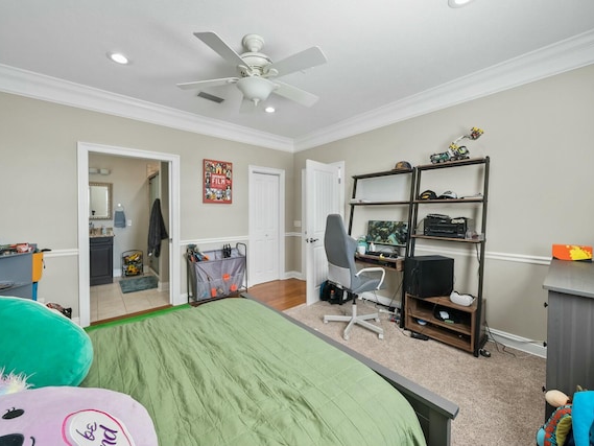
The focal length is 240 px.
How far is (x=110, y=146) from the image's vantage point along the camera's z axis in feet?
9.22

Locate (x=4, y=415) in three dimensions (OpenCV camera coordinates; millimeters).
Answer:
(-608, 399, 483)

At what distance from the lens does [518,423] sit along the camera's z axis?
5.15 ft

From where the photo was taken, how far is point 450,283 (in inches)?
104

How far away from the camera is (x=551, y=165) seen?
2.23 m

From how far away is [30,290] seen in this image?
2215 millimetres

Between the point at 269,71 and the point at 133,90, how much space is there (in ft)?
5.89

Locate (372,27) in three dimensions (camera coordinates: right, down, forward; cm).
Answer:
(56, -147, 185)

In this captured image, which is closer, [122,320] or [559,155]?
[559,155]

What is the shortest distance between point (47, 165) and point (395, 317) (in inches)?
167

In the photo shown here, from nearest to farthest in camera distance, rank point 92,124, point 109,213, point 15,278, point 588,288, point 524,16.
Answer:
point 588,288 → point 524,16 → point 15,278 → point 92,124 → point 109,213

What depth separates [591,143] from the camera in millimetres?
2069

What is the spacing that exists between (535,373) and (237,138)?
433 cm

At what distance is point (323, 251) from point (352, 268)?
1.14 m

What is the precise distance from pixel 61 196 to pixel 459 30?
13.3 feet

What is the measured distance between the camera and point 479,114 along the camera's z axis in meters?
2.60

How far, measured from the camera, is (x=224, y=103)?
305 cm

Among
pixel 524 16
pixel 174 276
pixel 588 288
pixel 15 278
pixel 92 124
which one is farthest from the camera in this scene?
pixel 174 276

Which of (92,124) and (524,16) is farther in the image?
(92,124)

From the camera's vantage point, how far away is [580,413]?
2.53ft

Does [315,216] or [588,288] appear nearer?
[588,288]

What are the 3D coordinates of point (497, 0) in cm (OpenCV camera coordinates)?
(131, -146, 164)

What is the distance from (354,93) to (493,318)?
2.83m
